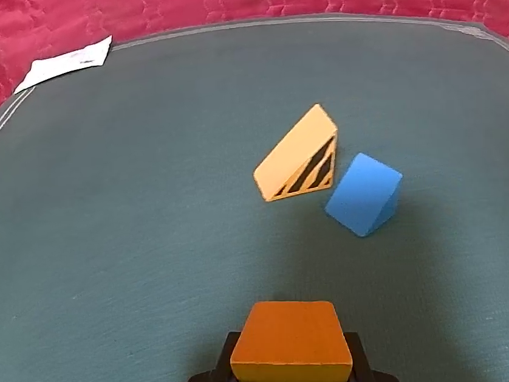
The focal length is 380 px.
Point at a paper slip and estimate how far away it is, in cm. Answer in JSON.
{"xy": [93, 55], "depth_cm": 42.7}
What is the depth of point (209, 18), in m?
0.505
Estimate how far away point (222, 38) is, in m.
0.431
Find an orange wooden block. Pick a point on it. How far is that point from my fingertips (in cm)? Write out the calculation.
Where the fingertips would meet: at (296, 342), depth: about 13.1 cm
Orange wooden block: at (292, 356), depth: about 9.5 cm
Ahead = object depth - fingertip depth = 9.5 - 13.1 = -3.6 cm
Right of the fingertips: about -0.1 cm
Down from the fingertips: about -0.5 cm
Total distance = sqrt(ahead^2 + right^2 + down^2) = sqrt((-3.6)^2 + (-0.1)^2 + (-0.5)^2) = 3.6 cm
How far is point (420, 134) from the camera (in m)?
0.260
